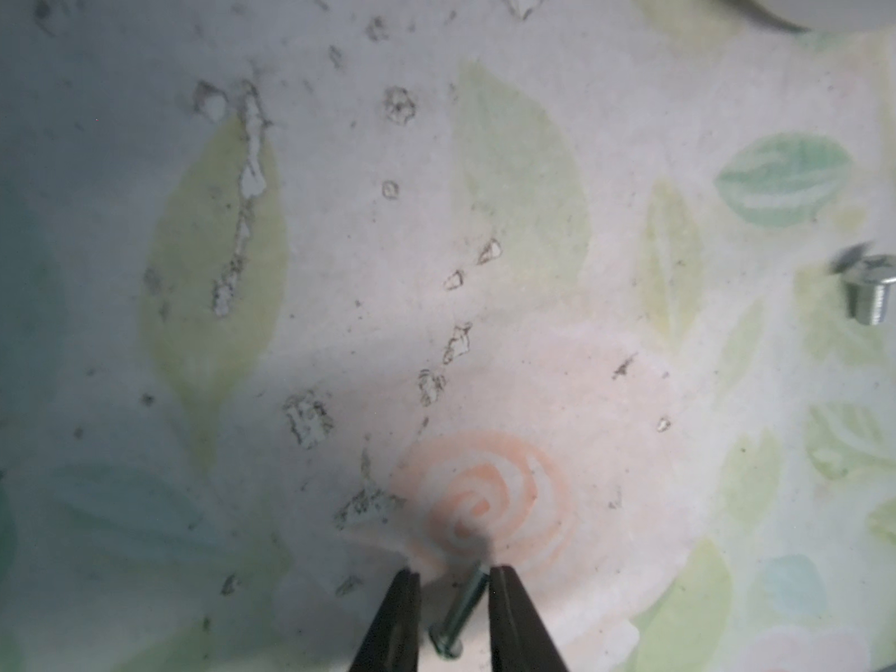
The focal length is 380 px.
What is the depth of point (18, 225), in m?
0.066
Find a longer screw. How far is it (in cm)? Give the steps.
Location: (877, 271)
Edge pixels: (847, 269), (888, 293)
Span in the image = sqrt((888 - 847)^2 + (293 - 269)^2) = 48 px
Real span: about 1.3 cm
Depth = focal length * real span / span in the image = 380 * 1.3 / 48 = 10.3 cm
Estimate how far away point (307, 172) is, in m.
0.072
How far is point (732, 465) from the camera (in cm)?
10.6
